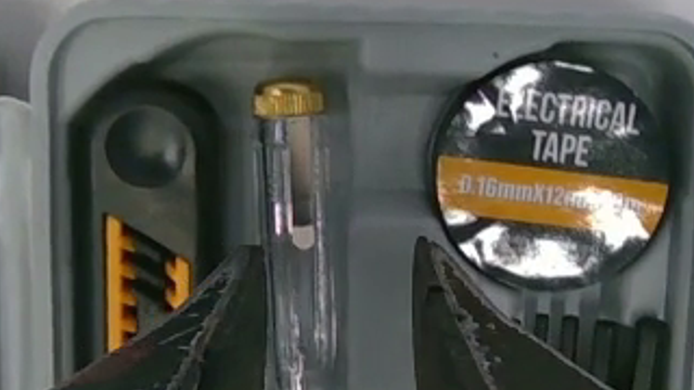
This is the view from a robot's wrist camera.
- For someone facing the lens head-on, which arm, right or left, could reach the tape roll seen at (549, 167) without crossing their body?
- left
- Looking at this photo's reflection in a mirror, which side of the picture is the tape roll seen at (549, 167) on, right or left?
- left
